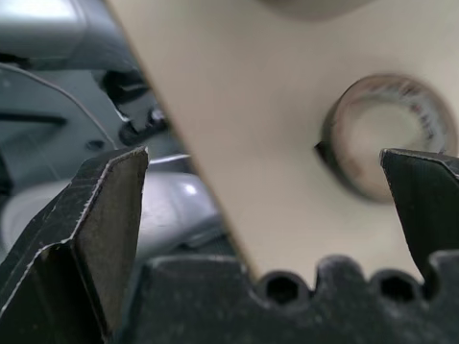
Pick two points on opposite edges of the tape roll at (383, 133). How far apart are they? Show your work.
Actual size ≈ 5.4 cm
Edges: (333, 171), (437, 95)
Apparent size = √((437 - 333)² + (171 - 95)²) = 129 px
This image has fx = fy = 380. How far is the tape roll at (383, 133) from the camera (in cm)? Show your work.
Depth = focal length · actual size / apparent size = 380 · 5.4 / 129 = 15.9 cm
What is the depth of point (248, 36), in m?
0.17
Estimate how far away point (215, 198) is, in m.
0.16
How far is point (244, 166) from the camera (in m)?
0.16
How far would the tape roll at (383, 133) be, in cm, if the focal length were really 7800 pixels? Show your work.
Depth = focal length · actual size / apparent size = 7800 · 5.4 / 129 = 326.5 cm
